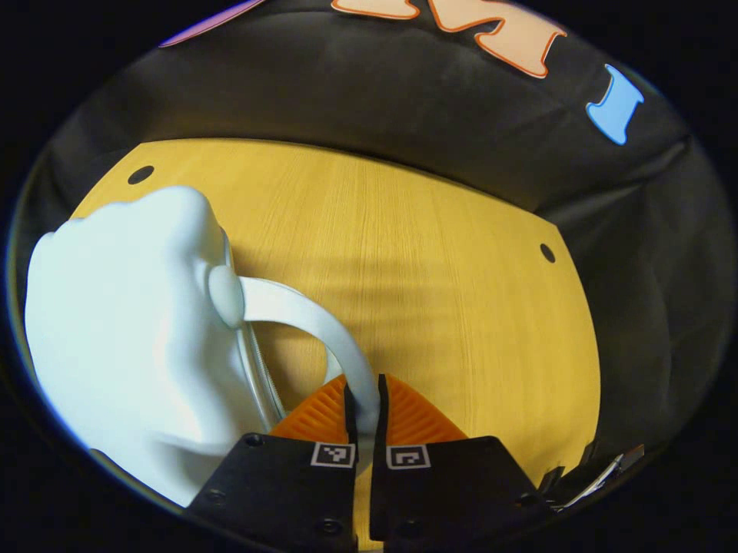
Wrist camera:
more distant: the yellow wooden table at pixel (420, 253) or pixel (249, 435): the yellow wooden table at pixel (420, 253)
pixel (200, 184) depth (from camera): 27 cm
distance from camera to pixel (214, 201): 27 cm
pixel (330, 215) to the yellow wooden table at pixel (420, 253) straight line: 13 cm
